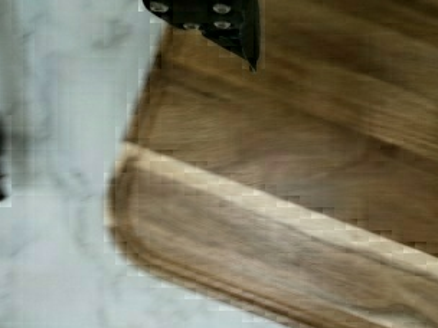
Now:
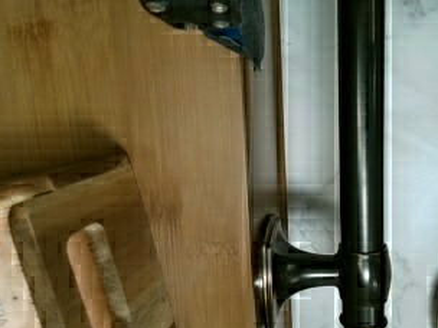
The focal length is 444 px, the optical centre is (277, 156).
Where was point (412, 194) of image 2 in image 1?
[80, 117]
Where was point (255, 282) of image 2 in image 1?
out of view
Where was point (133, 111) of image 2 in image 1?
out of view
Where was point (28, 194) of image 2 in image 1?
out of view
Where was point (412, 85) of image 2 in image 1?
[68, 30]
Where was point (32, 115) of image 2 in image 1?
out of view
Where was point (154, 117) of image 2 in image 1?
out of view
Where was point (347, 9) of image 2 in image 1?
out of view
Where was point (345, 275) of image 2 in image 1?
out of view
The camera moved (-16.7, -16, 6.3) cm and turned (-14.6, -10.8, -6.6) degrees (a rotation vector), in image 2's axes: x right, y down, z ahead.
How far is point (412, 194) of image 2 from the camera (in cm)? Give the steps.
Same point in image 1: (80, 117)
Lens distortion: small
Without the rotation = (80, 117) rotated by (14.6, 10.8, 6.6) degrees = (177, -14)
Shift in x = 177 - 412 = -235 px
Pixels from centre = 177 - 277 = -100 px
Depth = (focal length * move right - pixels from centre * move ahead) / shift = (444 * (-16.7) - (-100) * 6.3) / (-235) = (-7414.8 - (-630)) / (-235) = -6784.8 / (-235) = 28.9 cm
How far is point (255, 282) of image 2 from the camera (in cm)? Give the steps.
Same point in image 1: out of view, so can't triangulate
Depth ≈ 18.7 cm
